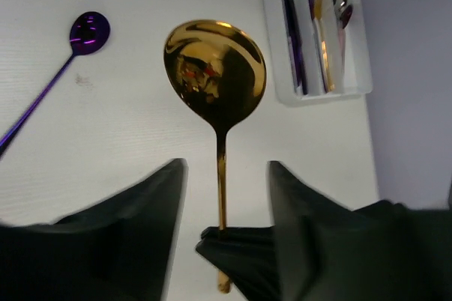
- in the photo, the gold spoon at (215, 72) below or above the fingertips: Above.
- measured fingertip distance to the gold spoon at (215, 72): 5.2 centimeters.
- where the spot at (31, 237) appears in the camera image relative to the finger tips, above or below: Below.
